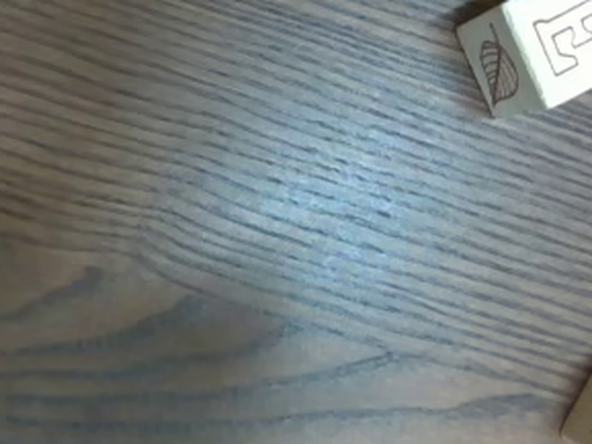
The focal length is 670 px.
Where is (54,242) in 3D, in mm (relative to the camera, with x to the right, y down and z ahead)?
(-72, 6, 190)

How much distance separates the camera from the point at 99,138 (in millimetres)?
191

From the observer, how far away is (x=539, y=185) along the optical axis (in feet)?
0.72

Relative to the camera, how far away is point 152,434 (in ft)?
0.65

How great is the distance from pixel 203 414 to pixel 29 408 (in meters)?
0.05

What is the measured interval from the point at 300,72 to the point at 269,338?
81 millimetres

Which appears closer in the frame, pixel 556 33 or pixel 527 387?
pixel 556 33

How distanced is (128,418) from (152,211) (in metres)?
0.06

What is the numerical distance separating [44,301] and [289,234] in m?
0.08

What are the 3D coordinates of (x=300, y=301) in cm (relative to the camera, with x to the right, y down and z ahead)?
(0.1, 2.5, 20.5)

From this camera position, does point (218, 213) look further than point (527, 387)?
No

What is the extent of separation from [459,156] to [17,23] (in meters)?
0.14

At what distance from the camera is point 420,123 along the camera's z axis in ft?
0.69

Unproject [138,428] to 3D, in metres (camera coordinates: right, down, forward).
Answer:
(-0.048, 0.063, 0.196)

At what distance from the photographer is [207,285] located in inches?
7.85

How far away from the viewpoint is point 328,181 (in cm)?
20.6

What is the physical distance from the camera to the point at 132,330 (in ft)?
0.64

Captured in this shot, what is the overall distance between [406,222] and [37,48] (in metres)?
0.12

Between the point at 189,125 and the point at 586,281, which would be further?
the point at 586,281

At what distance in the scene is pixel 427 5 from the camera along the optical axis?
21.0 centimetres

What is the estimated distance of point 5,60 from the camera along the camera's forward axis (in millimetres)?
185
